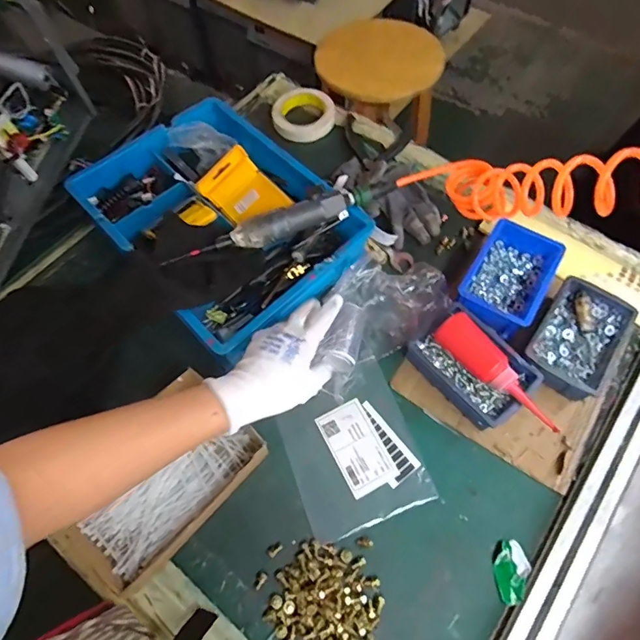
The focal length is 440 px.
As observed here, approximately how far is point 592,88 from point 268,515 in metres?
2.25

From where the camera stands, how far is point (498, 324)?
1.938 ft

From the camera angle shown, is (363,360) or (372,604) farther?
(363,360)

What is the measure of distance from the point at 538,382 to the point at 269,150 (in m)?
0.50

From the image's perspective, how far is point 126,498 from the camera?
0.51 metres

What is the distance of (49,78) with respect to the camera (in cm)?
68.1

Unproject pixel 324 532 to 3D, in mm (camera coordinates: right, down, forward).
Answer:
(6, 242, 498)

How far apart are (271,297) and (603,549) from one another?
48.7 cm

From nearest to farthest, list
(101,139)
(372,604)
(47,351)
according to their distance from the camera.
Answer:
(372,604) < (47,351) < (101,139)

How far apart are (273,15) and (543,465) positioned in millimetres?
1493

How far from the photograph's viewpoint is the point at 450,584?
0.48m

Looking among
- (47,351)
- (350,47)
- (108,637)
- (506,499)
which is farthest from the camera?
(350,47)

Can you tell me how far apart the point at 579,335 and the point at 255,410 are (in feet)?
1.40

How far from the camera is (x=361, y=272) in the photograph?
63.7 centimetres

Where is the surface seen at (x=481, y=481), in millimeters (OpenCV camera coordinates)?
(194, 193, 525)

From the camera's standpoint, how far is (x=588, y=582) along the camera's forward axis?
1.589 ft

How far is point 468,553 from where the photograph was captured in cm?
48.7

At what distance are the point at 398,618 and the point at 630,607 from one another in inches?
10.06

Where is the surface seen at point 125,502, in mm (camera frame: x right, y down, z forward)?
(-224, 210, 504)

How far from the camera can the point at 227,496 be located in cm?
49.5

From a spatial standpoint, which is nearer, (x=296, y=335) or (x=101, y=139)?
(x=296, y=335)

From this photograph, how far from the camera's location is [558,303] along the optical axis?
1.922 ft

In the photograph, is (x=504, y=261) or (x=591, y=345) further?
(x=504, y=261)
